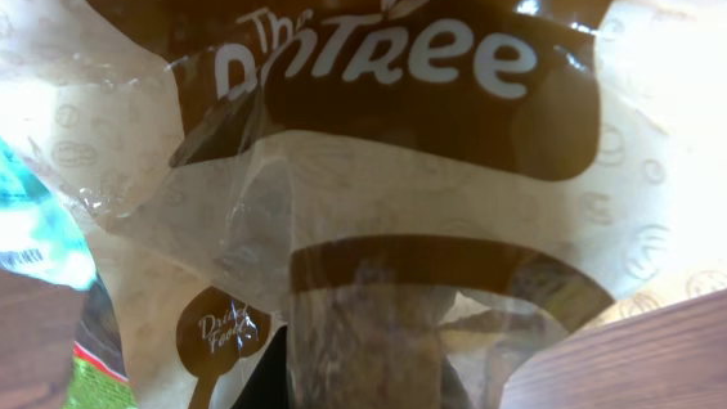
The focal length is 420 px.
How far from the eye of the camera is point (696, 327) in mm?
242

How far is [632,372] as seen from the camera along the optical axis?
0.257 metres

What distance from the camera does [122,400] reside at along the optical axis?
8.18 inches

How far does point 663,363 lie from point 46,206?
13.11 inches

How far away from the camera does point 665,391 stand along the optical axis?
0.265 m

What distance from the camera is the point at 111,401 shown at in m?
0.210

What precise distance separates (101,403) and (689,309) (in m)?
0.322

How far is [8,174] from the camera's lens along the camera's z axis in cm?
15.0

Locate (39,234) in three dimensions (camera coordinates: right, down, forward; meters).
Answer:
(-0.131, 0.012, 0.162)

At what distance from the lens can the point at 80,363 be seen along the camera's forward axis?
0.692 feet

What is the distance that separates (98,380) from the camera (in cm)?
20.8

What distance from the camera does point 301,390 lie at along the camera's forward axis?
70 millimetres

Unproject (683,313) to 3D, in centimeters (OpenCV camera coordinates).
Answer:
(17.8, 6.1, 23.7)

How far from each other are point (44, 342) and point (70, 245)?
0.106 metres

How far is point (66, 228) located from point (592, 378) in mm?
296

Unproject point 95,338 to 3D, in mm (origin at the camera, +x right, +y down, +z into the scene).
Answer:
(-136, 68, 207)

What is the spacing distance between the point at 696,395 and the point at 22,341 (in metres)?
0.411
